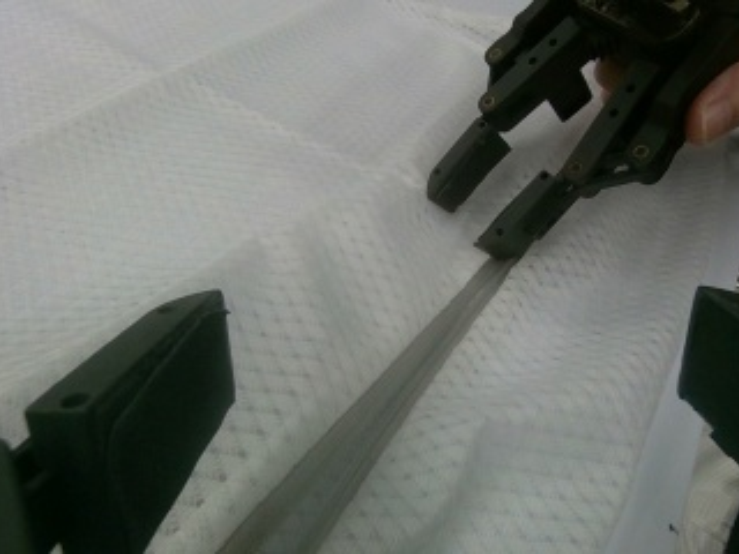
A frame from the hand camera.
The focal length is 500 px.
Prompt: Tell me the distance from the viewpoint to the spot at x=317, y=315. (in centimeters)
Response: 18 cm

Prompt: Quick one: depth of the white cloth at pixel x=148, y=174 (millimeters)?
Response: 231 mm

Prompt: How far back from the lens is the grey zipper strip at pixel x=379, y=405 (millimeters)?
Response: 163 mm

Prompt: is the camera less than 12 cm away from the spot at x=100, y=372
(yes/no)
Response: Yes

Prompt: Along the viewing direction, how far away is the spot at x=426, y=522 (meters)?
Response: 0.14 m

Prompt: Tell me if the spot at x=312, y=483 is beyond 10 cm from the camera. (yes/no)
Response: Yes

